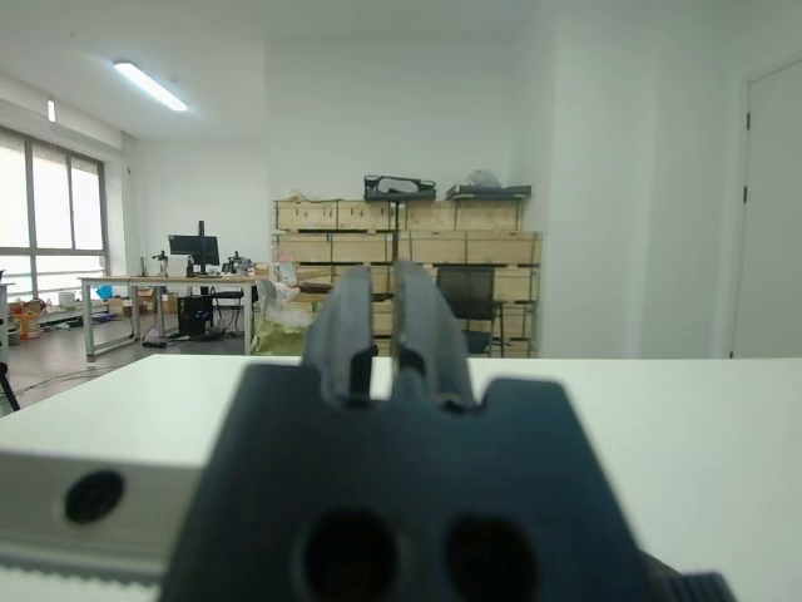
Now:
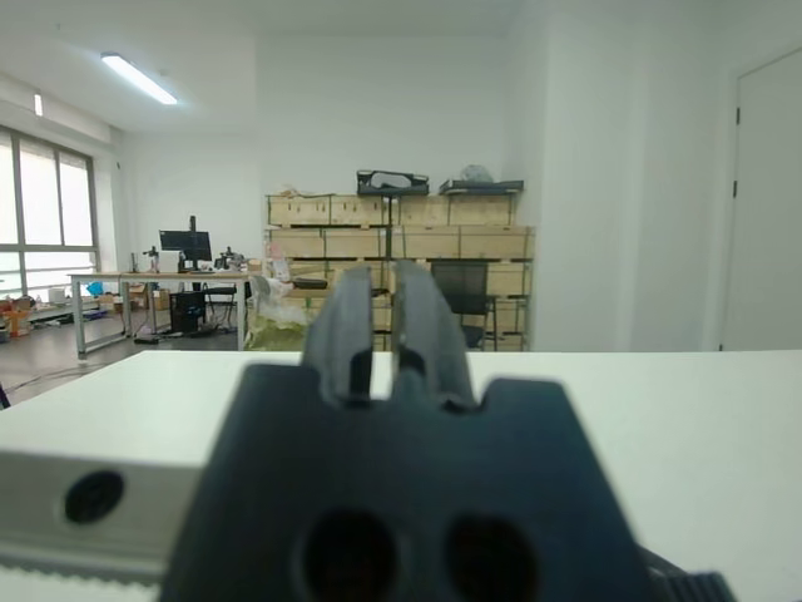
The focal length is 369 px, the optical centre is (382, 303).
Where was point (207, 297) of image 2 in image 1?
[215, 301]
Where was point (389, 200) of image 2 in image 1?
[395, 205]
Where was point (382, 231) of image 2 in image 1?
[389, 236]
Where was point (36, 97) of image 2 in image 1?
[49, 103]
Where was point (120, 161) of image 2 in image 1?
[131, 166]
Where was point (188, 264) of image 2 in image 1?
[196, 268]
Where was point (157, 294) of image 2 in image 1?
[165, 297]
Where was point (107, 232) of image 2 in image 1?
[117, 236]
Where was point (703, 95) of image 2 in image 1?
[712, 101]
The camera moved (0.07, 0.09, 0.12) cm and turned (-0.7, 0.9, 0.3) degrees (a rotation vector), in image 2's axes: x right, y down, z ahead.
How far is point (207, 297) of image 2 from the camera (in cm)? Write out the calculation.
In image 1: (215, 301)
Lens distortion: small
With the camera's turn undone = (215, 301) rotated by (0.7, -0.9, -0.3) degrees = (208, 297)
Parallax in x = 208 − 207 = 1 px, too small to triangulate
Depth ≈ 434.4 cm
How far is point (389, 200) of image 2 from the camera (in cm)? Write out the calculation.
In image 1: (395, 205)
Lens distortion: small
With the camera's turn undone = (395, 205) rotated by (0.7, -0.9, -0.3) degrees = (389, 200)
Parallax in x = 389 − 389 = 0 px, too small to triangulate
Depth ≈ 309.9 cm
